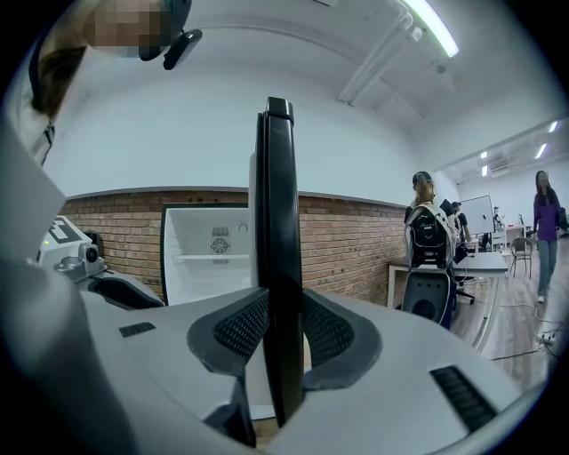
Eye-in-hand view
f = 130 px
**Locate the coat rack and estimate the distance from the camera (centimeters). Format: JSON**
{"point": null, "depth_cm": null}

**Give the depth of the surface at (372,175) relative to the camera. I need it in centimeters. Format: JSON**
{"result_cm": 125.4}

**How far is the surface at (363,151) located from the brick wall @ (356,241), in centimeters? Format: JSON**
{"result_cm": 98.8}

